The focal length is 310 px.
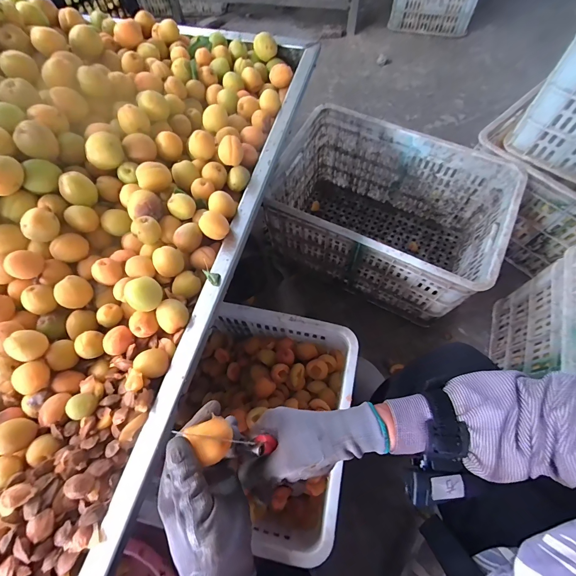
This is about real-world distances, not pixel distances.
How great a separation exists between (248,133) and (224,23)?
1523 mm

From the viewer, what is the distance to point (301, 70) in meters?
0.60

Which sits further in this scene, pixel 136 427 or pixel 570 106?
pixel 570 106

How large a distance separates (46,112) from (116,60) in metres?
0.21

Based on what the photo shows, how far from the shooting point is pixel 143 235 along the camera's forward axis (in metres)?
0.40

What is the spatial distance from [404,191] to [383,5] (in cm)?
120.1

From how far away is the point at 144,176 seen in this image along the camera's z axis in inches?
17.08

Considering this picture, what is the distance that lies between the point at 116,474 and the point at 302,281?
0.68 m

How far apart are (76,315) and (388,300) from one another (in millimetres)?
701

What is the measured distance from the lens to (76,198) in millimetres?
418

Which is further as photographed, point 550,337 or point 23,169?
point 550,337

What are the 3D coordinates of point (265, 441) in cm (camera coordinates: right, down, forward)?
(-2.1, 14.5, 29.2)

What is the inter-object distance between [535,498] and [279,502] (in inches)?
14.19

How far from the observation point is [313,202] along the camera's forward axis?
3.251 feet

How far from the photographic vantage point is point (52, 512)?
0.990 feet

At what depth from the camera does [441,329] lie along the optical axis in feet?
2.71

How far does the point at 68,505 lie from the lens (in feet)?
1.02

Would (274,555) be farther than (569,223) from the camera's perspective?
No

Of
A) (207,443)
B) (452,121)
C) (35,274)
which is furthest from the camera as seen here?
(452,121)

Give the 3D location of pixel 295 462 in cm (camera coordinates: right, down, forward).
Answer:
(0.7, 15.9, 28.0)

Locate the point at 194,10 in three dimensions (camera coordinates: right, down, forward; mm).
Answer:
(-469, -1394, 1556)

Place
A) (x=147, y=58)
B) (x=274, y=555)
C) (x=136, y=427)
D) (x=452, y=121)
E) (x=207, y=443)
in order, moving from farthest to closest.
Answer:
(x=452, y=121) → (x=147, y=58) → (x=274, y=555) → (x=136, y=427) → (x=207, y=443)

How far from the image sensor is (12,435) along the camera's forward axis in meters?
0.33
